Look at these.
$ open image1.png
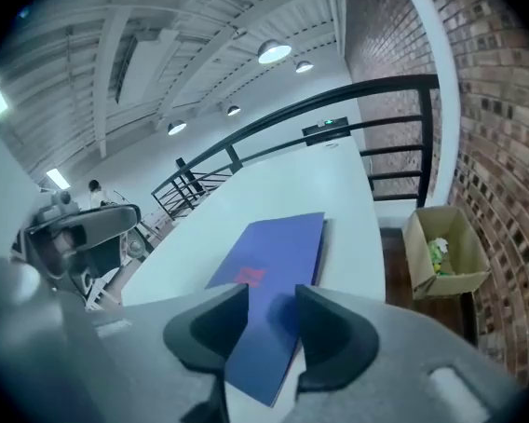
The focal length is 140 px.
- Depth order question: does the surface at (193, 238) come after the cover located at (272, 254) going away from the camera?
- yes
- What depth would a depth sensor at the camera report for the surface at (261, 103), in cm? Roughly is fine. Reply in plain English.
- The depth is 500 cm.
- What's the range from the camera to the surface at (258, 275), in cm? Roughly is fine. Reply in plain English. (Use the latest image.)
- About 17 cm from the camera.
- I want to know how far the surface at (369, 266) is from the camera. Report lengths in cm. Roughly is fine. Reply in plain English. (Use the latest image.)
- Approximately 12 cm.
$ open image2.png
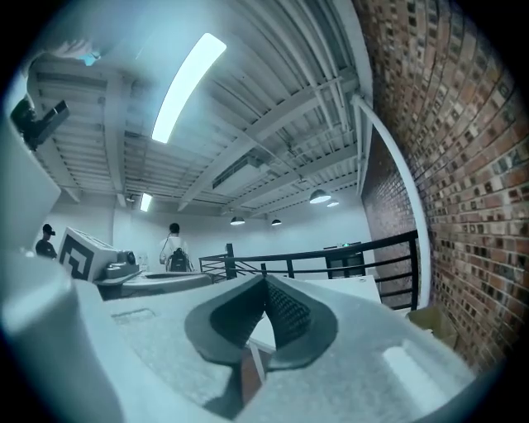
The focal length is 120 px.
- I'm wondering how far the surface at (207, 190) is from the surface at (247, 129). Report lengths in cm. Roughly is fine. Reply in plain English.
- Looks like 254 cm.
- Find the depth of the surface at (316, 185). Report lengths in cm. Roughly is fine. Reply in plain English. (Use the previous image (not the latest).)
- The depth is 29 cm.
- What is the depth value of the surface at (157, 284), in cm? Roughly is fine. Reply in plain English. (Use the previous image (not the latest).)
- 26 cm or so.
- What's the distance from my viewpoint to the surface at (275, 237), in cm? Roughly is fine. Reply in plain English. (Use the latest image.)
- Approximately 686 cm.
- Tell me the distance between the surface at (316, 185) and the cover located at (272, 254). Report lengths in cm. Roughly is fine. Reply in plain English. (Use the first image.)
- They're about 18 cm apart.
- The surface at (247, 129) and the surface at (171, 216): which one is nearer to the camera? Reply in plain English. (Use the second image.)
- The surface at (247, 129) is the nearer one.
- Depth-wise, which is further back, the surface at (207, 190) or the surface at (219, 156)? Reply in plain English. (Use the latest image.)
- Farther: the surface at (207, 190)
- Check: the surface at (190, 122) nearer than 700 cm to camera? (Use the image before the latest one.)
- yes
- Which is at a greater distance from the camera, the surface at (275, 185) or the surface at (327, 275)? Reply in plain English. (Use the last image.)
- The surface at (327, 275) is more distant.
